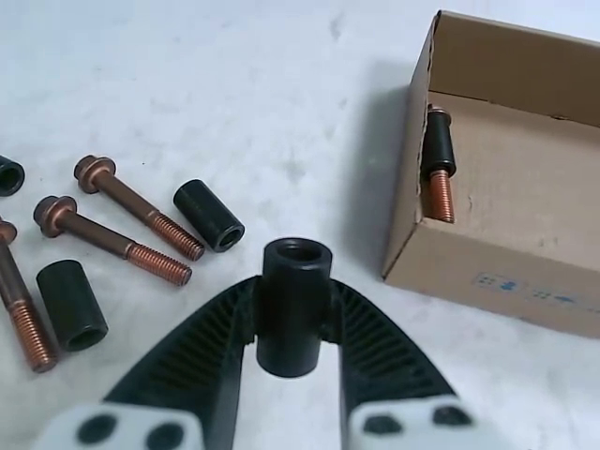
Seen from the camera, the point at (112,112) lies further off than the black cylindrical sleeve at (295,314) by about 11 cm.
Seen from the camera, the point at (438,178) lies at a depth of 19 cm.
In this photo, of the point at (190,377) and the point at (313,308), the more distant one is the point at (313,308).
The black cylindrical sleeve at (295,314) and the point at (190,377) are 4 cm apart.
